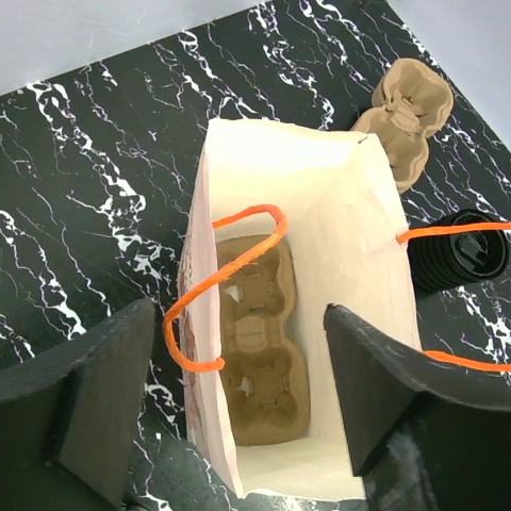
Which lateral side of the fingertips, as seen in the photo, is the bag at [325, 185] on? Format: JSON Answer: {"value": "right"}
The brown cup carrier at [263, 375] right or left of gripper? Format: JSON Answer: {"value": "right"}
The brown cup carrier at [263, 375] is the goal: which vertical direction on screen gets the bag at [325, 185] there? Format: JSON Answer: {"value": "down"}
